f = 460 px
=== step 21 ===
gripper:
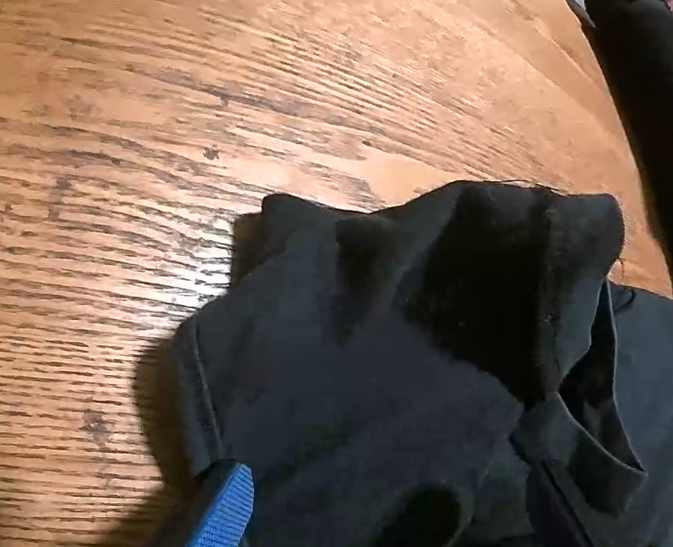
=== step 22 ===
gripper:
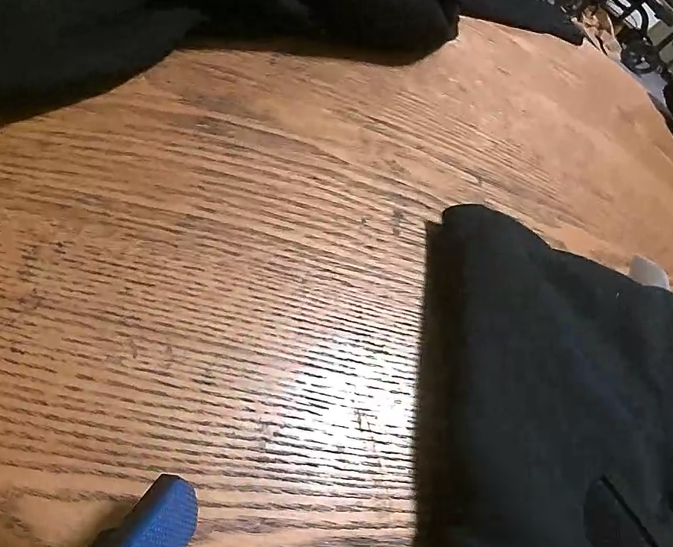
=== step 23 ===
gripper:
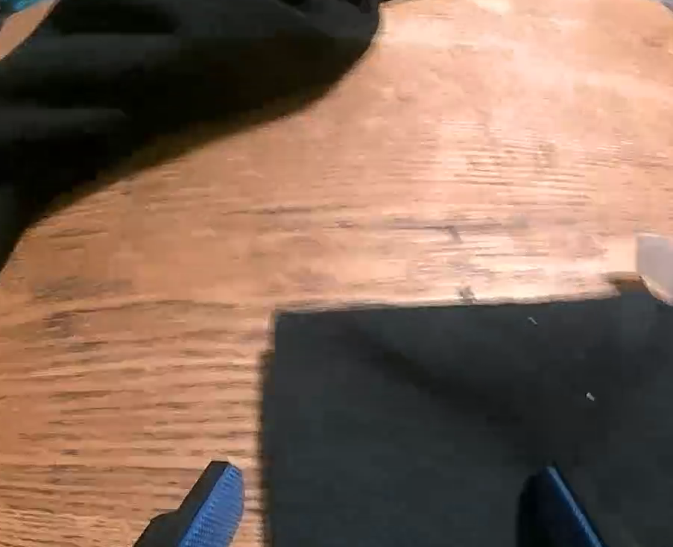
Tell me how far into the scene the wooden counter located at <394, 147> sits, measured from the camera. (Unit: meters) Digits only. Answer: 0.175
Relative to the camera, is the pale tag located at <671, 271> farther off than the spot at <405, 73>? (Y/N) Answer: N
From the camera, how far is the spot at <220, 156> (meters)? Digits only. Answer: 0.176
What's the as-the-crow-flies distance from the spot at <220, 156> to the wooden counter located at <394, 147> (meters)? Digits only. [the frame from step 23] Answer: 0.069
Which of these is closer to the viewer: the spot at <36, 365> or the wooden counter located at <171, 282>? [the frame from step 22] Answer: spot at <36, 365>
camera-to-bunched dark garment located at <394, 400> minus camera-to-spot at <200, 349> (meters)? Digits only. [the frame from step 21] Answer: 0.026
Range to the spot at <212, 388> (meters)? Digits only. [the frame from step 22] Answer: 0.146
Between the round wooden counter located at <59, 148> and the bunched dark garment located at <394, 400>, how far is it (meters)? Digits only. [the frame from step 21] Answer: 0.141
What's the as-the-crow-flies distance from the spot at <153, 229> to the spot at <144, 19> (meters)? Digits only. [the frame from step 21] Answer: 0.089
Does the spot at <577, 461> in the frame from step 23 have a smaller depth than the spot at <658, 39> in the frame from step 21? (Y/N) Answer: Y
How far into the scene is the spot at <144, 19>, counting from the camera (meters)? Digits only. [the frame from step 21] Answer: 0.149
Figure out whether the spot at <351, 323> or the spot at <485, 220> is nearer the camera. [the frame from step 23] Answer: spot at <351, 323>
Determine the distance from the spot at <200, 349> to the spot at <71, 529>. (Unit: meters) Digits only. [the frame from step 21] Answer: 0.066
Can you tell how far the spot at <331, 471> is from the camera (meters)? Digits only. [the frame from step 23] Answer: 0.105
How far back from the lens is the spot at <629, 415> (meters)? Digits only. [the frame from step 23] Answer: 0.105
